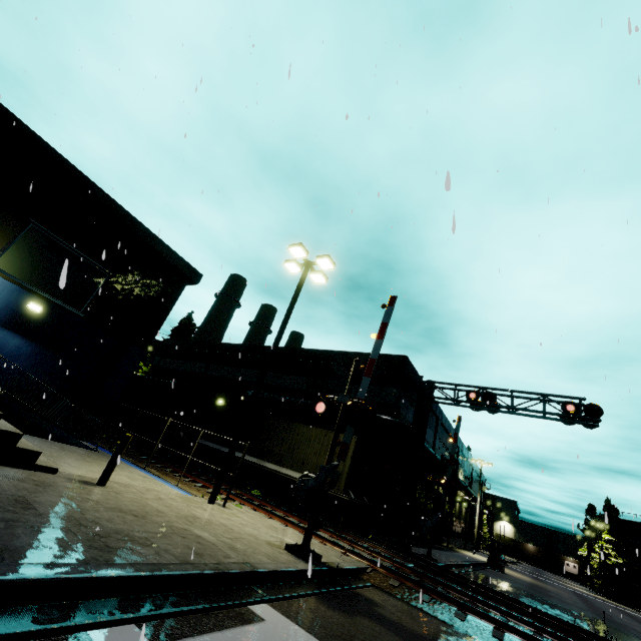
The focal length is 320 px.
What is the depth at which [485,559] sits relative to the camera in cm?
3462

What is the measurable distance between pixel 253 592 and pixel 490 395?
599 inches

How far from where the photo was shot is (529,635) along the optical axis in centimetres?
716

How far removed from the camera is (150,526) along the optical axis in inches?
231

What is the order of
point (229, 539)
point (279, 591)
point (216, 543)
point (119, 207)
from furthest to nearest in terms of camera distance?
point (119, 207) > point (229, 539) > point (216, 543) > point (279, 591)

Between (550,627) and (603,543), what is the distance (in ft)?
210

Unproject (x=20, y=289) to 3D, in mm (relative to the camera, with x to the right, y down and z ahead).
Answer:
(-13147, -1339, 14047)

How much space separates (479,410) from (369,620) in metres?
14.6

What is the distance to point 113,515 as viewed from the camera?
5.75m

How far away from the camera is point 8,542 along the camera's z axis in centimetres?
357

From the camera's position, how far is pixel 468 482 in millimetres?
43750

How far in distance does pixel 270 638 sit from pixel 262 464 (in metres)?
14.3

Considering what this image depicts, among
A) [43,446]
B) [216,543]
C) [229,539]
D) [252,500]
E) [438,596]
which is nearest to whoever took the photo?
[216,543]

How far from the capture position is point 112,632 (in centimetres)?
317

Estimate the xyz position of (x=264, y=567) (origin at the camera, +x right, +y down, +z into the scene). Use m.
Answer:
(-1.00, 4.43, 5.75)

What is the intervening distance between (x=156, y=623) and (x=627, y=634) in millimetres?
25854

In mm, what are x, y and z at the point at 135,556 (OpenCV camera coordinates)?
(-2520, 3217, 4371)

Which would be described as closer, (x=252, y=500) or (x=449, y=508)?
(x=252, y=500)

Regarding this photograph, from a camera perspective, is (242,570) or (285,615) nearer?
(285,615)

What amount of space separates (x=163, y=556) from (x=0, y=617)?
2.22 metres

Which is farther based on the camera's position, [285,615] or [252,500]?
[252,500]

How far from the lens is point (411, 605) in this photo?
7.87 m

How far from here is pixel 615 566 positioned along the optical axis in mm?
50188
